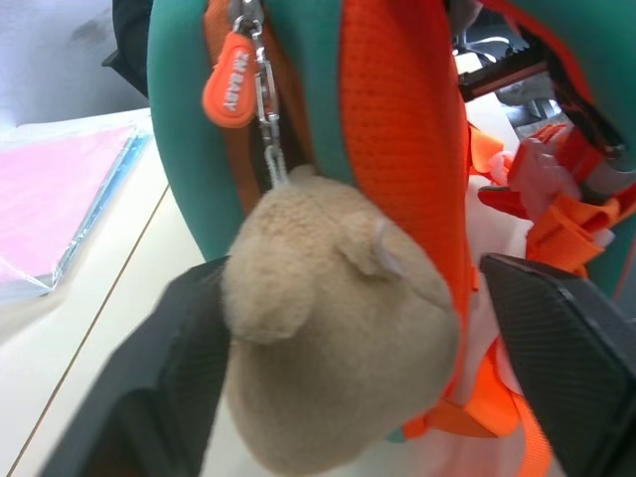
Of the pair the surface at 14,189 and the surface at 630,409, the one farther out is the surface at 14,189.
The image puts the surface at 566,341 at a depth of 6.9 cm.
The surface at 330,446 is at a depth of 8.7 cm.
